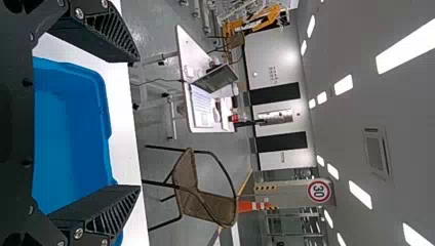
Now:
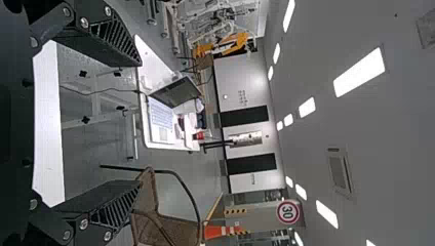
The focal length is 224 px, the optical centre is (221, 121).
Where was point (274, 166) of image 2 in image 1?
[305, 145]
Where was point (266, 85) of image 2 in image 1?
[298, 61]
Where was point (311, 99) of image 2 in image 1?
[348, 77]
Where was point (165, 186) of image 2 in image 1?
[200, 163]
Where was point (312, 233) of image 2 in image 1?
[343, 212]
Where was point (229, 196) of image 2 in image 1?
[258, 173]
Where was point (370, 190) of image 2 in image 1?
[412, 173]
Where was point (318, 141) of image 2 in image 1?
[354, 121]
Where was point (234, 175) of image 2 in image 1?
[263, 153]
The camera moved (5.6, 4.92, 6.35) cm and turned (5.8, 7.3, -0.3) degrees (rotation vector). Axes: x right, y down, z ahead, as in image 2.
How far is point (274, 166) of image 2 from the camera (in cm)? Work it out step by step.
Match in image 1: (305, 145)
Lens distortion: small
Corrected for the turn = (305, 145) rotated by (-5.8, -7.3, 0.3) degrees = (275, 167)
Disparity in x = 275 - 274 = 1 px, too small to triangulate
Depth ≈ 919.8 cm
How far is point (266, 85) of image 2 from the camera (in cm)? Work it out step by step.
Match in image 1: (298, 61)
Lens distortion: small
Corrected for the turn = (298, 61) rotated by (-5.8, -7.3, 0.3) degrees = (266, 87)
Disparity in y = 87 - 85 = 2 px, too small to triangulate
Depth ≈ 866.8 cm
